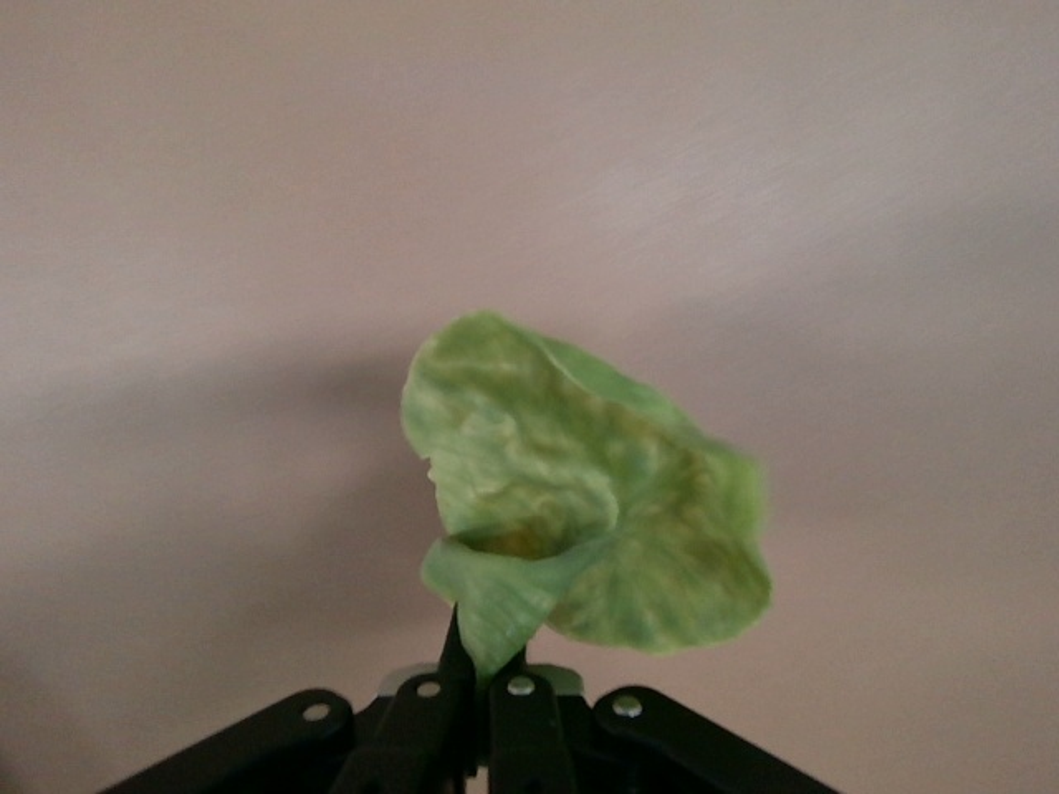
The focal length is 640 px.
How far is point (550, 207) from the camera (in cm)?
24.0
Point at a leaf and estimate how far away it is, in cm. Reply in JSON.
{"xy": [601, 520], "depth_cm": 15.4}
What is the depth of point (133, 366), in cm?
24.9
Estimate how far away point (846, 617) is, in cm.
26.6
